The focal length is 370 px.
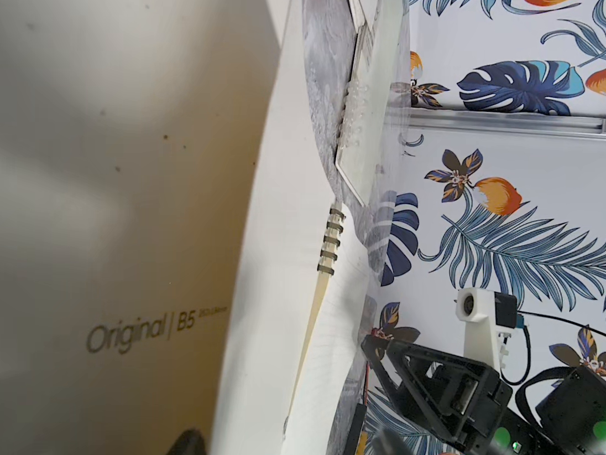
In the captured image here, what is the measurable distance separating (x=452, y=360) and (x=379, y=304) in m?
0.43

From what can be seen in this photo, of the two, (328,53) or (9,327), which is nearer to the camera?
(9,327)

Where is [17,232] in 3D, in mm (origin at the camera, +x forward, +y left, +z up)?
(66, 52, -1)

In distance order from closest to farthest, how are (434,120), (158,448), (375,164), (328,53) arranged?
(158,448)
(328,53)
(375,164)
(434,120)

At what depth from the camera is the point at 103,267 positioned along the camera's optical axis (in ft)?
0.28

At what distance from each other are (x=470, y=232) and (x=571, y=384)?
45.9 centimetres

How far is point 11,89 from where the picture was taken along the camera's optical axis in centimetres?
6.1

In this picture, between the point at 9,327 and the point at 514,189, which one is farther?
the point at 514,189

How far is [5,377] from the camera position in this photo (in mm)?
67

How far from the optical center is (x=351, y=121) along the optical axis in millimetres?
270

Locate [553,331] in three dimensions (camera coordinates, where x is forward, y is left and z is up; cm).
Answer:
(69.2, -46.1, -18.1)

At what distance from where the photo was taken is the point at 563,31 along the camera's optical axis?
1.864ft

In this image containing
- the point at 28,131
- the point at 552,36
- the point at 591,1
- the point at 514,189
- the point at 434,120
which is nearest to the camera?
the point at 28,131

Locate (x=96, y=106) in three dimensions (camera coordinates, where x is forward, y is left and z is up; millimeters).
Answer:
(76, 42, 23)

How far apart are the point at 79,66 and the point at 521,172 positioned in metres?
0.85

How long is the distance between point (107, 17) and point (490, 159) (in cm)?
84.4

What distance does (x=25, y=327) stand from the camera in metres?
0.07

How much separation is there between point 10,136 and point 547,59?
76.2cm

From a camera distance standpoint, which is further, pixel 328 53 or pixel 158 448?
pixel 328 53

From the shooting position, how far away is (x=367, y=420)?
2.436 feet

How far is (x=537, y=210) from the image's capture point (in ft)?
2.45

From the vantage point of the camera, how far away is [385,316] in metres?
0.79
